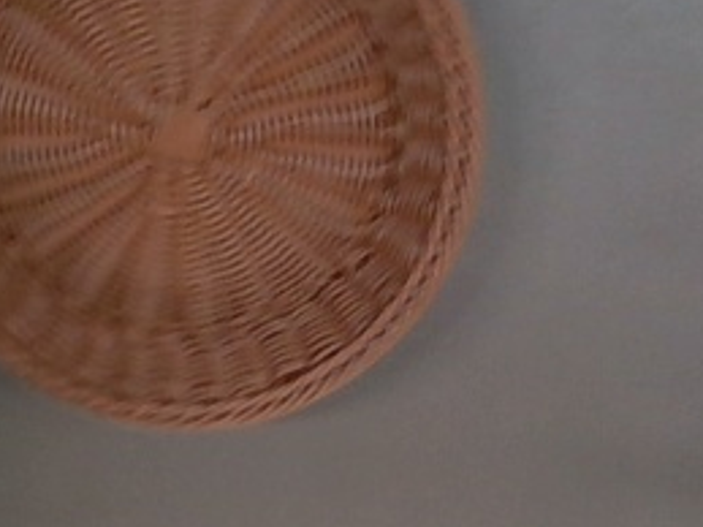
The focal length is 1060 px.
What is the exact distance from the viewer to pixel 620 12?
563 mm

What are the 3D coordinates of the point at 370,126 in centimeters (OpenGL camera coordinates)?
(0.8, 6.9, -55.1)

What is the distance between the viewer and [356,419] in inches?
23.72

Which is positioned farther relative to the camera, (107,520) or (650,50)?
(107,520)

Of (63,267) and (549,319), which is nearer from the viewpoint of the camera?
(63,267)

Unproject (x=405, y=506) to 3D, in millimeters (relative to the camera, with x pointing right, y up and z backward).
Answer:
(31, -143, -616)

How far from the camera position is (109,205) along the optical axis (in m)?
0.552

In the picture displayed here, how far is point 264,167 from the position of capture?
1.816 ft

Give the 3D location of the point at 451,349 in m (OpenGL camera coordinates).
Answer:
(0.055, -0.049, -0.597)

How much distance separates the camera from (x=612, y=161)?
1.902 feet

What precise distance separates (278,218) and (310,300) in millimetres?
47

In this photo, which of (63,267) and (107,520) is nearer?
(63,267)

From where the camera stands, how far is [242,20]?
53.5 centimetres

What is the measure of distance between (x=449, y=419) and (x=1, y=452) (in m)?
0.261

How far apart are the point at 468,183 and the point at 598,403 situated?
171 mm

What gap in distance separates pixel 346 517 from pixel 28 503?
0.189m

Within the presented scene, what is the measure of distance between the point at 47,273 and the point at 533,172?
26.5 centimetres

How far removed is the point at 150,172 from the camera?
0.550m

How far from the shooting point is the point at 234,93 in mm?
544

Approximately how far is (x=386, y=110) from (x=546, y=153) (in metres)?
0.092

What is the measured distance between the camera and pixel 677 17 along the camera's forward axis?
0.566m
